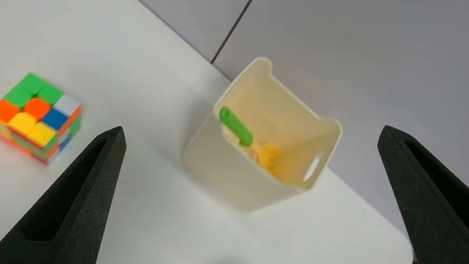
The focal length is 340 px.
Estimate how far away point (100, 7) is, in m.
0.448
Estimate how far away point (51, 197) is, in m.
0.084
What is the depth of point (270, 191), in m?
0.338
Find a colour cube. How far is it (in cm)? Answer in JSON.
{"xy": [36, 116], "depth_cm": 31.0}
